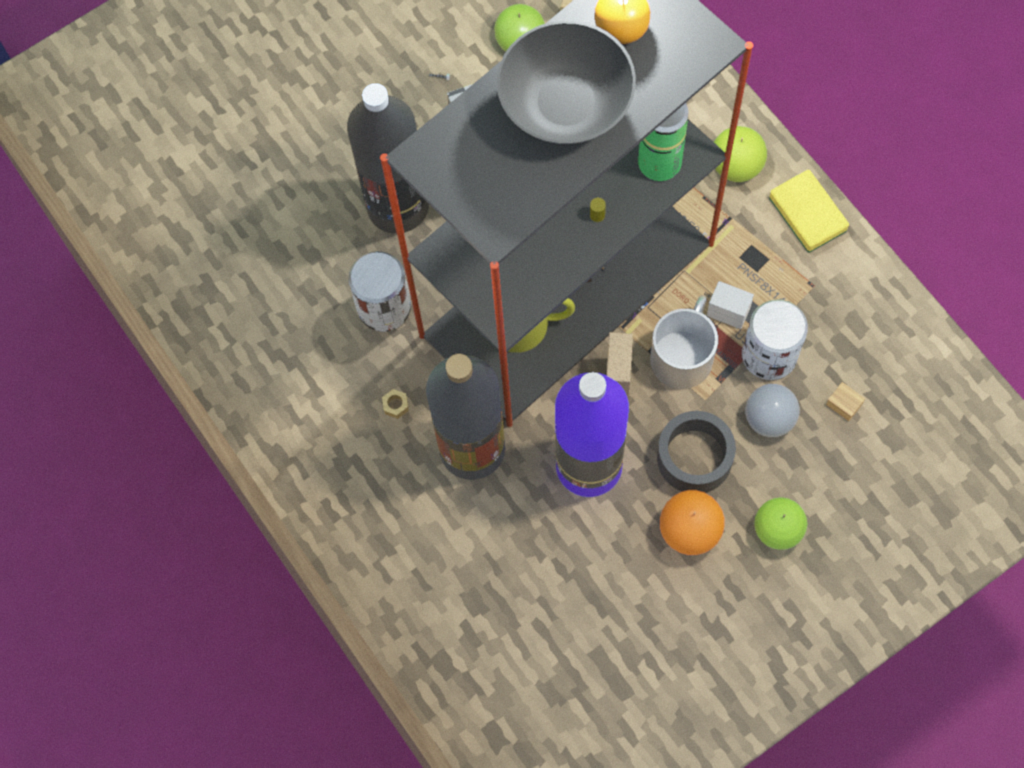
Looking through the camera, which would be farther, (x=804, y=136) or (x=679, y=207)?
(x=804, y=136)

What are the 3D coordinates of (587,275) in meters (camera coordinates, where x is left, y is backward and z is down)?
(-0.091, -2.089, -0.131)

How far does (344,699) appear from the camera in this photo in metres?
2.83

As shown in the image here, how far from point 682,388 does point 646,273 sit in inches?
6.74

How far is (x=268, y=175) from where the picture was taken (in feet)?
8.02

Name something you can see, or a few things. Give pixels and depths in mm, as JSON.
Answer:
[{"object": "block", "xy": [730, 305], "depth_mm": 2307}]

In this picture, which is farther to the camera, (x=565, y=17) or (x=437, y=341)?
(x=437, y=341)

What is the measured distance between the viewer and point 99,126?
2.48 m

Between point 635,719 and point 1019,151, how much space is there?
1484 mm

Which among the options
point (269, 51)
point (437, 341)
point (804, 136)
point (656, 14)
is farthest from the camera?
point (804, 136)

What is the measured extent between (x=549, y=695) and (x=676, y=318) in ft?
1.71

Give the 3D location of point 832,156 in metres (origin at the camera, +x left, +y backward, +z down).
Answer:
(-0.580, -3.137, -0.412)

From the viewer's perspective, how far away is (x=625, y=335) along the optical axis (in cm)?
224.6

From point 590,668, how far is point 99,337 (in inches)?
50.14

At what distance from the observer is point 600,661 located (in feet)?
7.21

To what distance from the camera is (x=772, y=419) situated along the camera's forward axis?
223.6 centimetres

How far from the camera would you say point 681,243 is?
2.38 m

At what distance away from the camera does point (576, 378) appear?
2.07 meters
